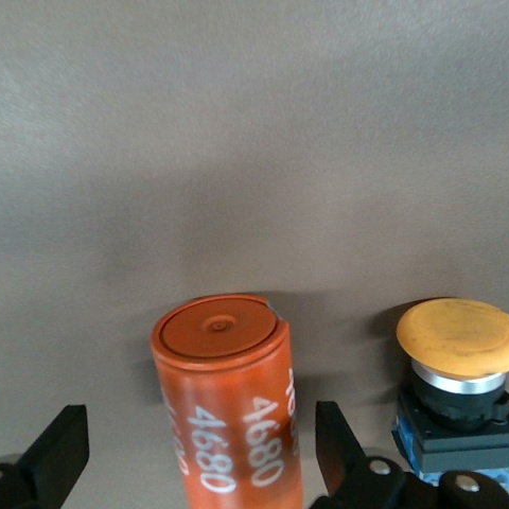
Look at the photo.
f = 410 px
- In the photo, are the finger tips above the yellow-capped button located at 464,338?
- No.
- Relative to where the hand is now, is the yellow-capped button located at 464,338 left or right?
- Hmm, right.
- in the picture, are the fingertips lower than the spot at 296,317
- Yes.
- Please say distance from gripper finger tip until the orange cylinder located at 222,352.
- roughly 5.3 centimeters
